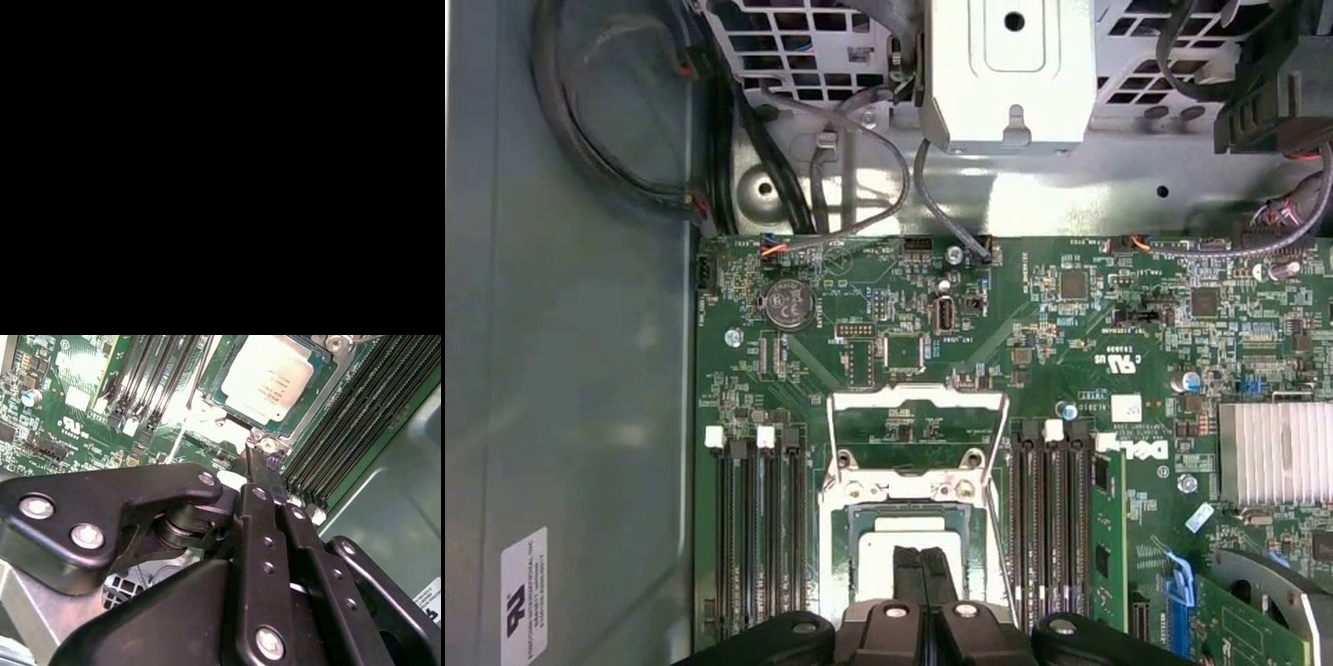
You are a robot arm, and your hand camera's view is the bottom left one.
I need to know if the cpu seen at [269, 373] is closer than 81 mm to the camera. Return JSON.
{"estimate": false}
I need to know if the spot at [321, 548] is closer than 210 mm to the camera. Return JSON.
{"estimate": true}
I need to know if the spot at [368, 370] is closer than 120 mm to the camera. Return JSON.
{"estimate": false}
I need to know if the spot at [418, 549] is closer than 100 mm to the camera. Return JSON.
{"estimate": false}
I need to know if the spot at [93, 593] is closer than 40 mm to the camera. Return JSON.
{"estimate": false}
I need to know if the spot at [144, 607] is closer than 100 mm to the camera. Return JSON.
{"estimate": true}
